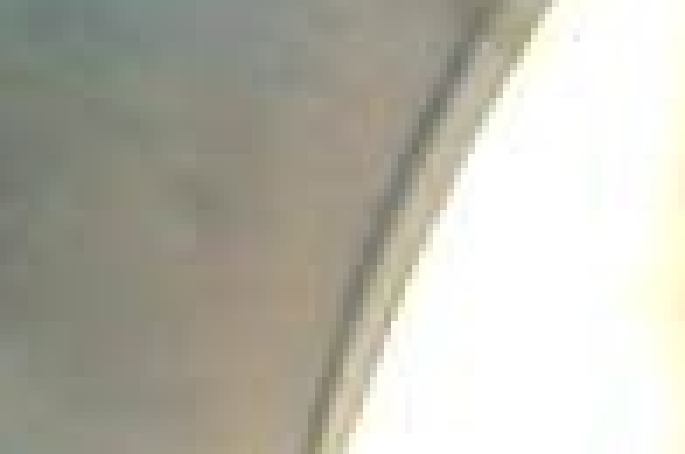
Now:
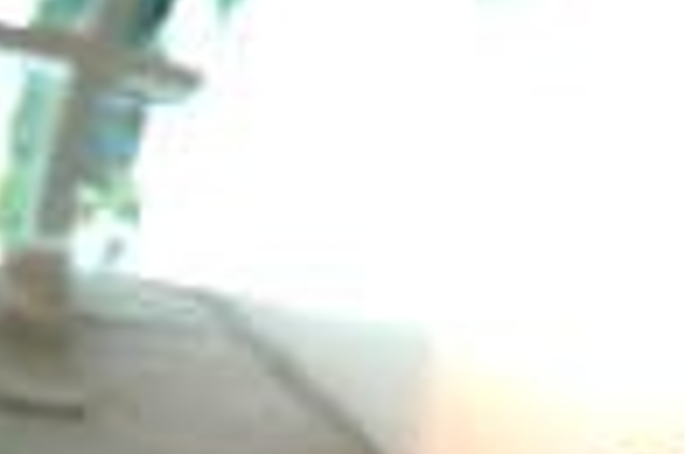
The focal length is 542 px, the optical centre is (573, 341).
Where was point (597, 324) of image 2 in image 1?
out of view
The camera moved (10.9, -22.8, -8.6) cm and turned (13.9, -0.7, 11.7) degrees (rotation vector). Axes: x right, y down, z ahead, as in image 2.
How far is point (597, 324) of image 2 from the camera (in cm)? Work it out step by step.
Match in image 1: out of view, so can't triangulate
Depth by eye ≈ 13.3 cm
